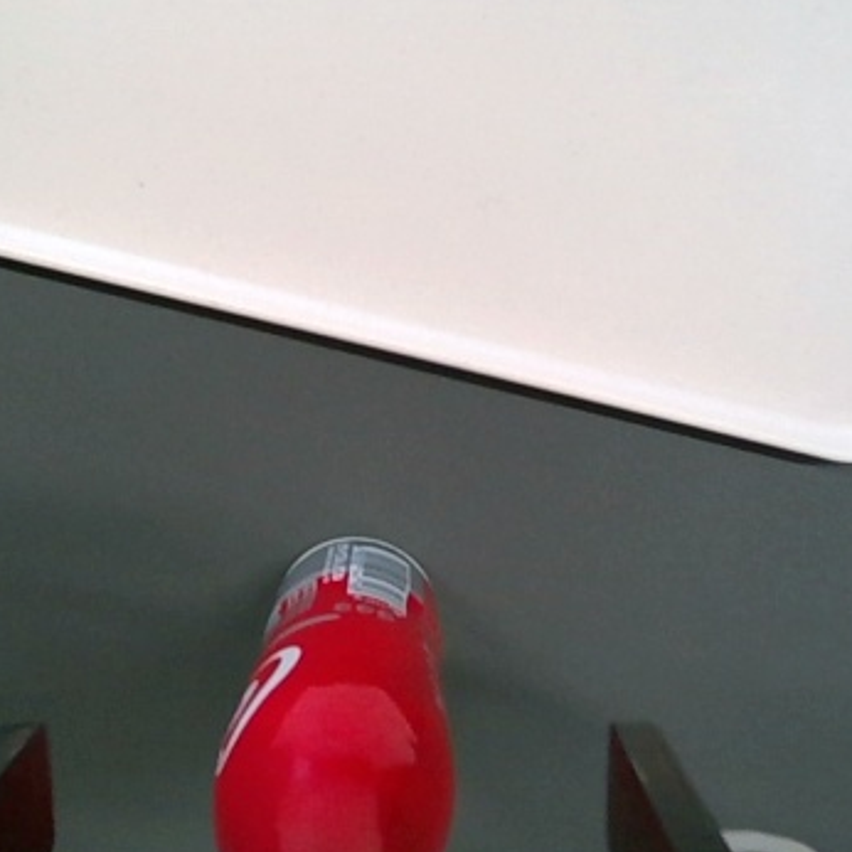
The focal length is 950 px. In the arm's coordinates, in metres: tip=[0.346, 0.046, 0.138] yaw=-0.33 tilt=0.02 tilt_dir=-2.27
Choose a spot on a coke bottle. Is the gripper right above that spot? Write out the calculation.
Coke bottle: pixel (331, 771)
Going straight down, the gripper lands at: (353, 513)
Error right in the image ≈ -0.001 m
Error up in the image ≈ -0.022 m
Image right, in the arm's axes = (cos(yaw), sin(yaw)) = (cos(-0.33), sin(-0.33)) = (0.946, -0.324)
Image up, in the arm's axes = (-sin(yaw), cos(yaw)) = (0.324, 0.946)
Move = error right × image right + error up × image up = -0.001 × (0.946, -0.324) + (-0.022) × (0.324, 0.946) = (-0.008, -0.020) m
Target = tip + move = (0.346, 0.046) + (-0.008, -0.020) = (0.338, 0.026) m
Distance to move = √((-0.008)² + (-0.020)²) = 0.022 m
Lined up (within 0.02 m)? 0.022 ≥ 0.02, so no
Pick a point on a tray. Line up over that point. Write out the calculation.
Tray: pixel (392, 94)
Going straight down, the gripper lands at: (353, 513)
Error right in the image ≈ 0.014 m
Error up in the image ≈ 0.128 m
Image right, in the arm's axes = (cos(yaw), sin(yaw)) = (cos(-0.33), sin(-0.33)) = (0.946, -0.324)
Image up, in the arm's axes = (-sin(yaw), cos(yaw)) = (0.324, 0.946)
Move = error right × image right + error up × image up = 0.014 × (0.946, -0.324) + 0.128 × (0.324, 0.946) = (0.055, 0.117) m
Target = tip + move = (0.346, 0.046) + (0.055, 0.117) = (0.401, 0.163) m
Distance to move = √(0.055² + 0.117²) = 0.129 m
Already lined up (within 0.02 m)? 0.129 ≥ 0.02, so no
